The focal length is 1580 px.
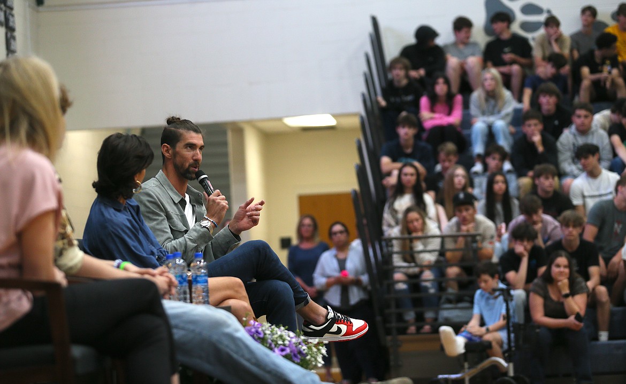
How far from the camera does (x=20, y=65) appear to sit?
353 cm

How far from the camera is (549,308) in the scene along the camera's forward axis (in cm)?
1051

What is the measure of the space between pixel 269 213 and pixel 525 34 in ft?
18.1

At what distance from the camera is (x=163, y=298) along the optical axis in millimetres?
4602

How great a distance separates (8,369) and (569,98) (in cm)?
1167

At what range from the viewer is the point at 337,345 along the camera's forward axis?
11.9 metres

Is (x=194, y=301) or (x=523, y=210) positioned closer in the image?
(x=194, y=301)

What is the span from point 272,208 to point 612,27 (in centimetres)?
655

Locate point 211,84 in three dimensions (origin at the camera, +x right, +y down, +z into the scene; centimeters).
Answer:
(-98, -105, 1530)

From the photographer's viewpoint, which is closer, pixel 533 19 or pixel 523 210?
pixel 523 210

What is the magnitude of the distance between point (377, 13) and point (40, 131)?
1204 cm

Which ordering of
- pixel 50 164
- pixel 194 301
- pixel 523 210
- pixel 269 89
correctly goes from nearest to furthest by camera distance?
1. pixel 50 164
2. pixel 194 301
3. pixel 523 210
4. pixel 269 89

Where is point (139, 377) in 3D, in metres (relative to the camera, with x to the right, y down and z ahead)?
(-0.39, 0.42, 3.54)

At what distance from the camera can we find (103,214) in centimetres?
488

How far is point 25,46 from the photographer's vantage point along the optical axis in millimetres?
14641

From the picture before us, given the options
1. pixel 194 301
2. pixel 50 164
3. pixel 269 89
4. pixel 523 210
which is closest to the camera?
pixel 50 164

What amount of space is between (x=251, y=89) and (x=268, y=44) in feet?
1.55

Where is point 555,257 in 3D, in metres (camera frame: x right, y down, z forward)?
(1.61, 0.44, 10.50)

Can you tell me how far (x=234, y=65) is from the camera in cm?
1530

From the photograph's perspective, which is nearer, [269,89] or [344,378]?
[344,378]

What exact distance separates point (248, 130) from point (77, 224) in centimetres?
316

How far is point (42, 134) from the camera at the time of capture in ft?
11.6

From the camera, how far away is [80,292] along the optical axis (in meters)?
3.54
